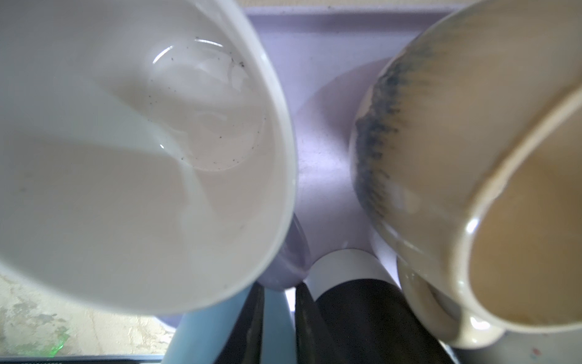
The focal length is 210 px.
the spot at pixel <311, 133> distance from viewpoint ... 12.9 cm
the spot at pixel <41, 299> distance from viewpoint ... 17.8 cm
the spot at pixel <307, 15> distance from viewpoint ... 10.3 cm
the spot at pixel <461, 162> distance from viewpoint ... 4.9 cm
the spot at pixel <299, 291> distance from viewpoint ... 8.5 cm
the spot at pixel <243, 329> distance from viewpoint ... 6.6 cm
